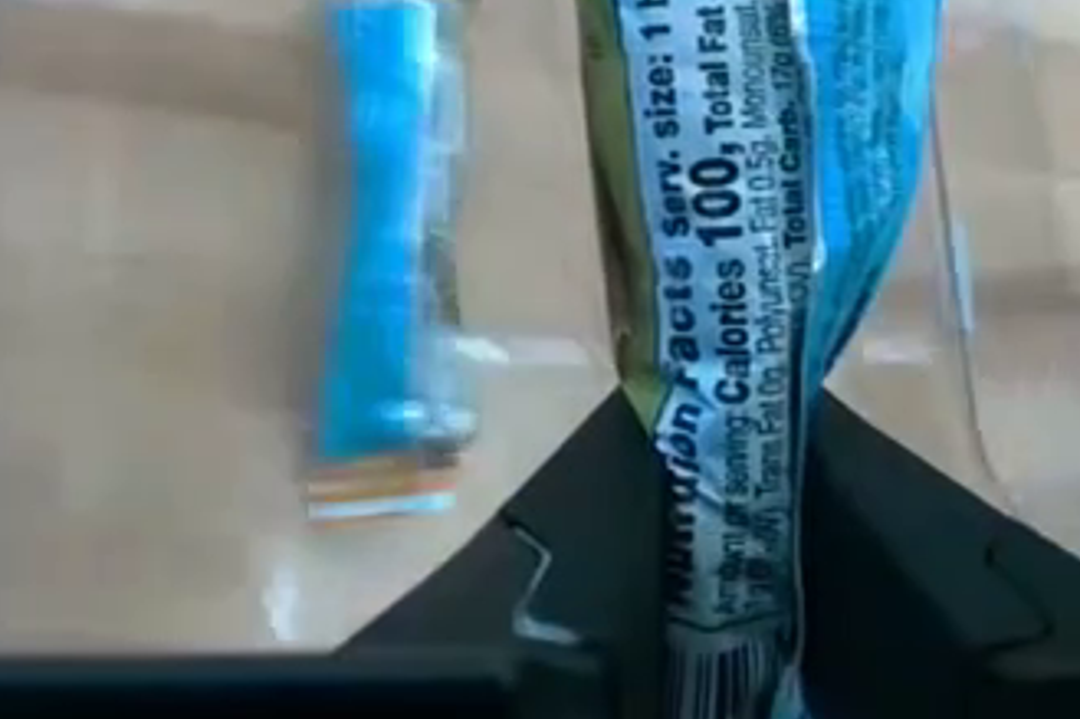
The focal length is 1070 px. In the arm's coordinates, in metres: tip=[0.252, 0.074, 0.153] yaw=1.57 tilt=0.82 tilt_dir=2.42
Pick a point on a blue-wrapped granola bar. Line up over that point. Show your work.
Blue-wrapped granola bar: at (753, 136)
Going straight down, the gripper lands at: (256, 465)
Offset right in the picture ≈ -0.017 m, ignoring height (the point only appears right of the landing spot because of the viewpoint)
Offset up in the picture ≈ 0.021 m
Picture right, in the arm's axes = (cos(yaw), sin(yaw)) = (cos(1.57), sin(1.57)) = (0.001, 1.000)
Picture up, in the arm's axes = (-sin(yaw), cos(yaw)) = (-1.000, 0.001)
Move = offset right × picture right + offset up × picture up = -0.017 × (0.001, 1.000) + 0.021 × (-1.000, 0.001) = (-0.021, -0.017) m
New position = tip + move = (0.252, 0.074) + (-0.021, -0.017) = (0.231, 0.057) m
Length of the move = √((-0.021)² + (-0.017)²) = 0.027 m
Lined up to begin with (within 0.02 m)? 0.027 ≥ 0.02, so no
